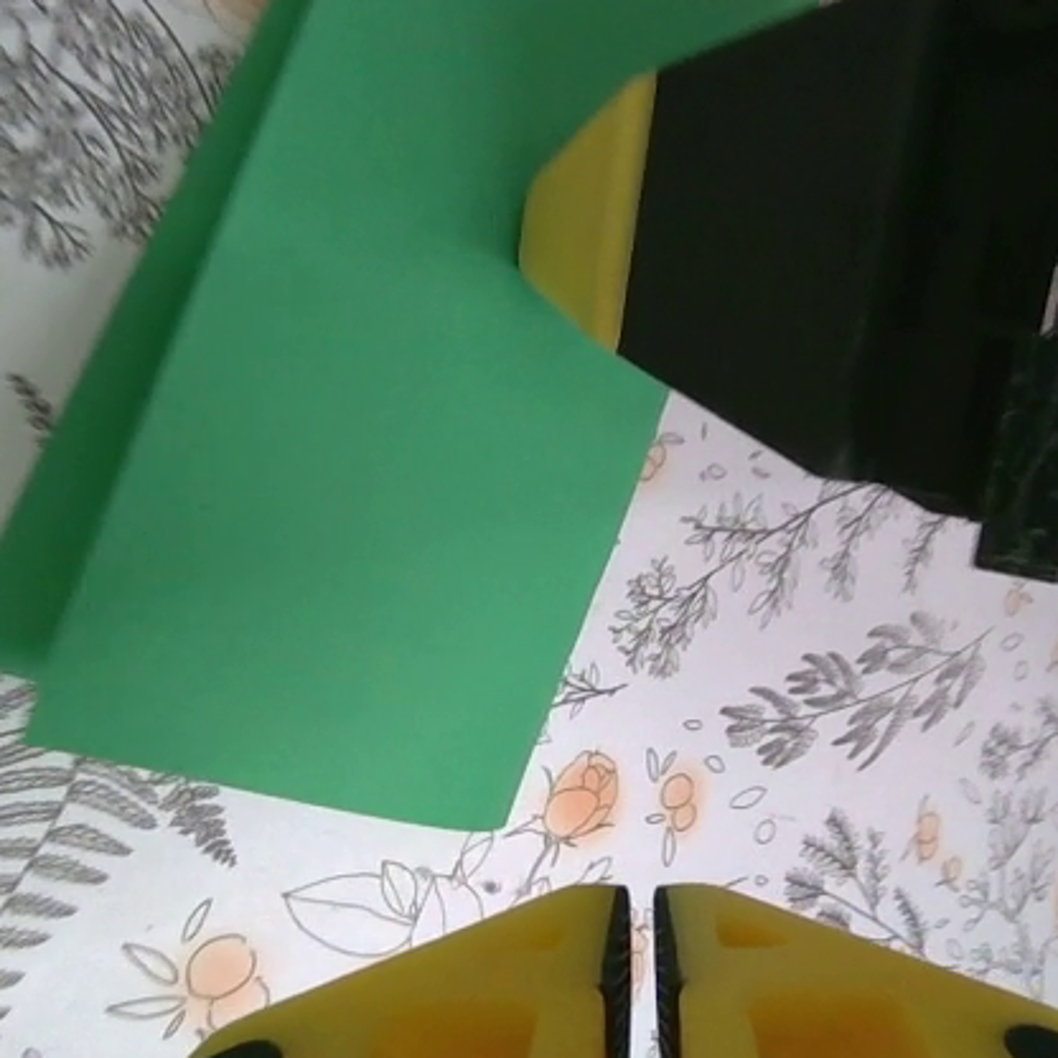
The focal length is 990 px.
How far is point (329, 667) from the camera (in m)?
0.151
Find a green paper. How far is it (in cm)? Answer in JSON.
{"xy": [375, 487], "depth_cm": 15.3}
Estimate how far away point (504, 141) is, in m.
0.157
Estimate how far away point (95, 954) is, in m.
0.144
